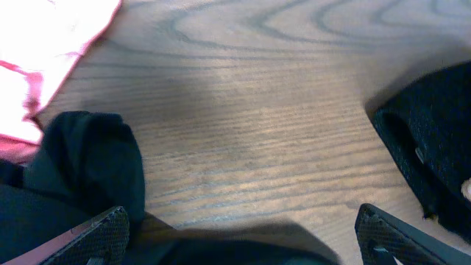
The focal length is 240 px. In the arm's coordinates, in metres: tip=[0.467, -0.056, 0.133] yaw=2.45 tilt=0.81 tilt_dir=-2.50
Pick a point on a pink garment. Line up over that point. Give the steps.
Pink garment: pixel (51, 29)
Going straight down, the gripper lands at: (198, 214)
Gap right in the image ≈ -0.153 m
Gap up in the image ≈ 0.166 m
Image right, in the arm's axes = (cos(yaw), sin(yaw)) = (cos(2.45), sin(2.45)) = (-0.770, 0.638)
Image up, in the arm's axes = (-sin(yaw), cos(yaw)) = (-0.638, -0.770)
Move = gap right × image right + gap up × image up = -0.153 × (-0.770, 0.638) + 0.166 × (-0.638, -0.770) = (0.012, -0.225) m
Target = tip + move = (0.467, -0.056) + (0.012, -0.225) = (0.479, -0.281) m
Distance to move = √(0.012² + (-0.225)²) = 0.225 m
Lined up to begin with (within 0.02 m)? 0.225 ≥ 0.02, so no
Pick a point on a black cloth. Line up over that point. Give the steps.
Black cloth: pixel (422, 120)
Going straight down, the gripper lands at: (198, 214)
Gap right in the image ≈ 0.248 m
Gap up in the image ≈ 0.107 m
Image right, in the arm's axes = (cos(yaw), sin(yaw)) = (cos(2.45), sin(2.45)) = (-0.770, 0.638)
Image up, in the arm's axes = (-sin(yaw), cos(yaw)) = (-0.638, -0.770)
Move = gap right × image right + gap up × image up = 0.248 × (-0.770, 0.638) + 0.107 × (-0.638, -0.770) = (-0.259, 0.076) m
Target = tip + move = (0.467, -0.056) + (-0.259, 0.076) = (0.208, 0.020) m
Distance to move = √((-0.259)² + 0.076²) = 0.270 m
Lined up to begin with (within 0.02 m)? 0.270 ≥ 0.02, so no
